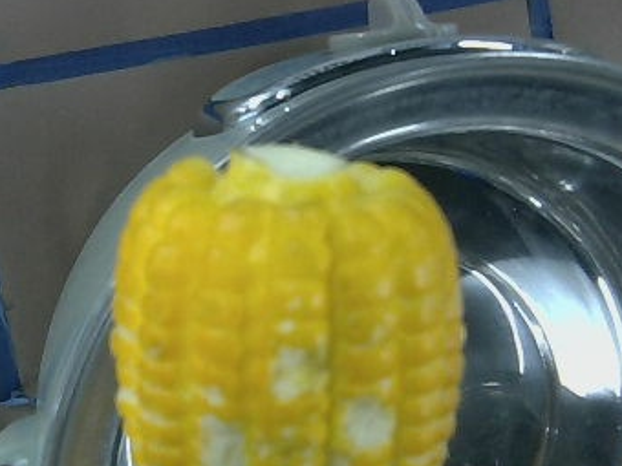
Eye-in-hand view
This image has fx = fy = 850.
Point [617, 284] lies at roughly 0.308 m from the camera.
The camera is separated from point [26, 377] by 0.325 m.
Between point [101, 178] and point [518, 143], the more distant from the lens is point [101, 178].
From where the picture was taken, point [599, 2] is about 0.373 m away.
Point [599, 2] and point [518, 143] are 0.150 m apart.
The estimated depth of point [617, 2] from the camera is 0.375 m.
